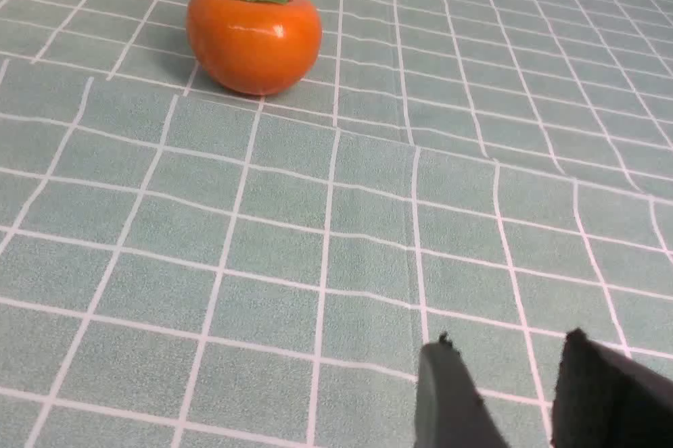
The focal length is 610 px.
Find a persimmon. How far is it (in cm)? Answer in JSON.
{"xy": [254, 37], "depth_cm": 35.0}
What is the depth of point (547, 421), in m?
0.25
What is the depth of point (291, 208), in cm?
32.0
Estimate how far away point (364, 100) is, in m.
0.41
